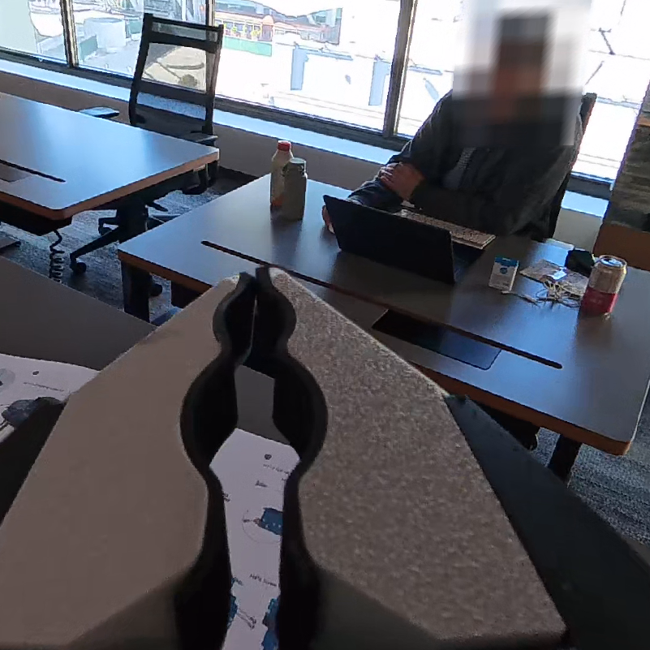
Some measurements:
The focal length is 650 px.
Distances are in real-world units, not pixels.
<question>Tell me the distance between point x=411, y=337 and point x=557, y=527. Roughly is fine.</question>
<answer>132 cm</answer>
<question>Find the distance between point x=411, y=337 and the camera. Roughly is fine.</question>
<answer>140 cm</answer>
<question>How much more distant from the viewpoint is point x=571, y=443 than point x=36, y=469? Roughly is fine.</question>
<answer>151 cm</answer>
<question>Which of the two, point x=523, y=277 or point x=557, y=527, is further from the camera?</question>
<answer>point x=523, y=277</answer>
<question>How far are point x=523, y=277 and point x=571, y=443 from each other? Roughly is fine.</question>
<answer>42 cm</answer>
